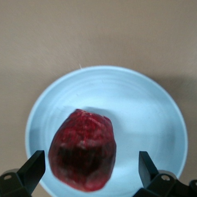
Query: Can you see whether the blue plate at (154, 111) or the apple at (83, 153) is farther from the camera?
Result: blue plate
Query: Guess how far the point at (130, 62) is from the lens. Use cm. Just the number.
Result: 20.2
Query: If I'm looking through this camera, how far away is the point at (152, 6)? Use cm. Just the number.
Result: 19.0
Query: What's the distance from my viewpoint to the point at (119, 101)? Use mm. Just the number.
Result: 203
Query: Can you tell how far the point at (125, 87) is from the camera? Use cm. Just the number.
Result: 19.8
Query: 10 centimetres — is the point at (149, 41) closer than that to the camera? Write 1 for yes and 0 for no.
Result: 0
